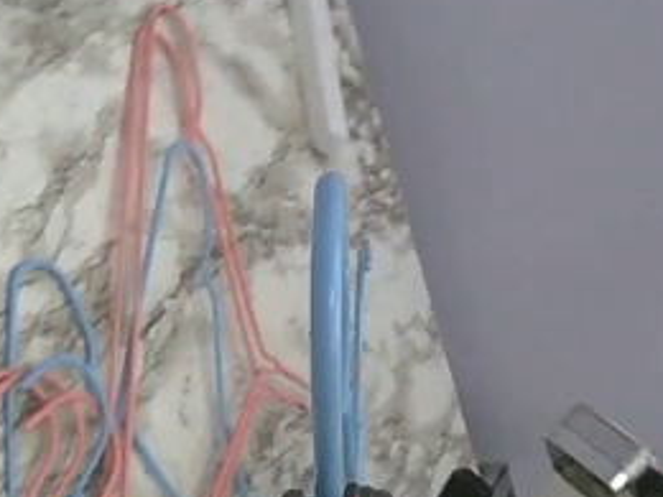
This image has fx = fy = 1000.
Prompt: For this image, determine the depth of point (x=628, y=350).
Response: ~89.5 centimeters

Prompt: For point (x=1, y=8) and point (x=475, y=421), which is farther from the camera?
Response: point (x=475, y=421)

Prompt: Between point (x=470, y=105) and point (x=31, y=289), which is at greater depth?
Response: point (x=470, y=105)

Prompt: i need the depth for point (x=62, y=225)
Response: ~51.5 centimeters

Prompt: Along the viewing direction, how far away is point (x=159, y=495)?
Response: ~53.3 centimeters

